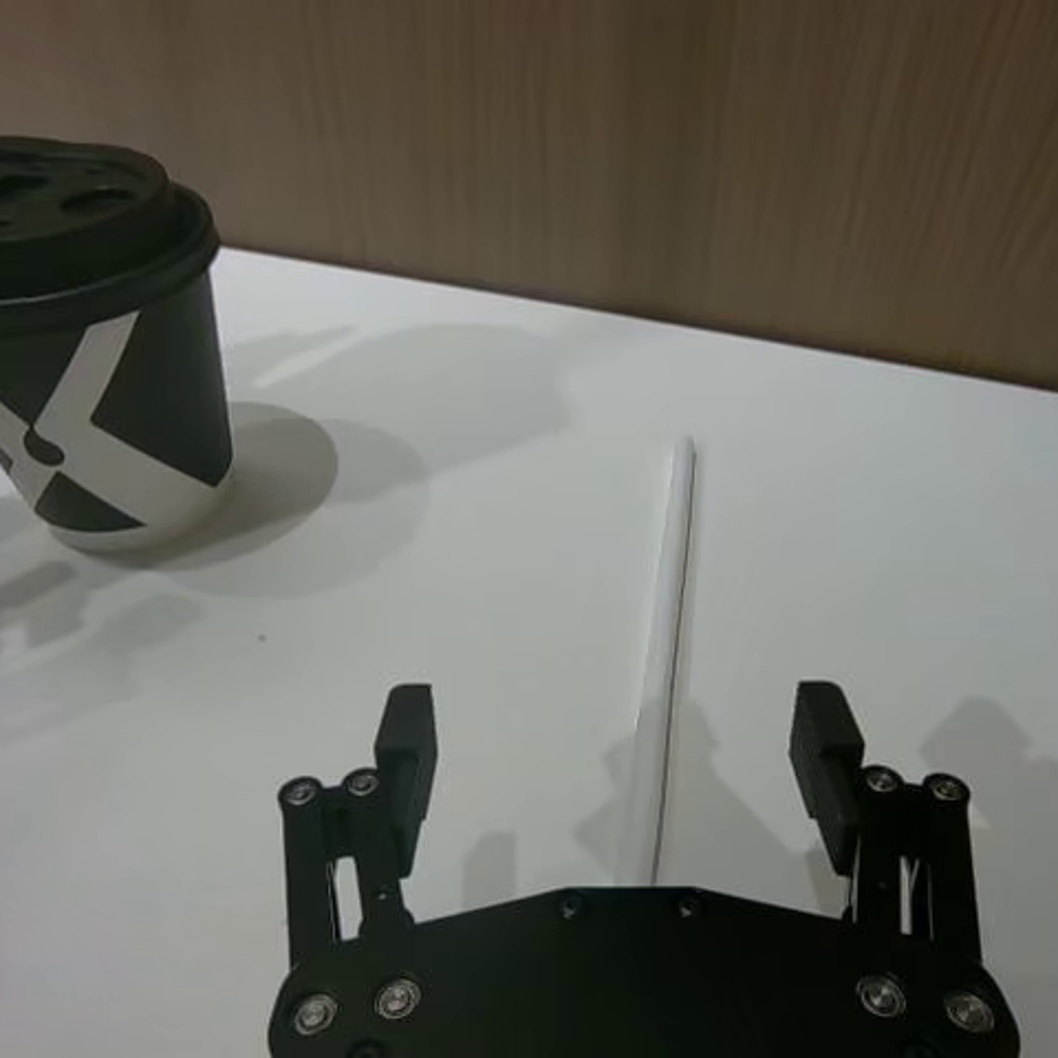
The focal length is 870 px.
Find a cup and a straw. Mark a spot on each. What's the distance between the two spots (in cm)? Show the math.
Cup: pixel (67, 353), depth ≈ 22.3 cm
Straw: pixel (671, 598), depth ≈ 27.5 cm
Gap in the image plane ≈ 17.7 cm
Depth gap = 27.5 − 22.3 = 5.2 cm
Straight-line distance = √(gap in the image plane² + depth gap²) = √(17.7² + 5.2²) = 18.4 cm
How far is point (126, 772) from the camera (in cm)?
22.3
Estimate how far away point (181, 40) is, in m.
0.383
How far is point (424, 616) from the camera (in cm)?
26.6
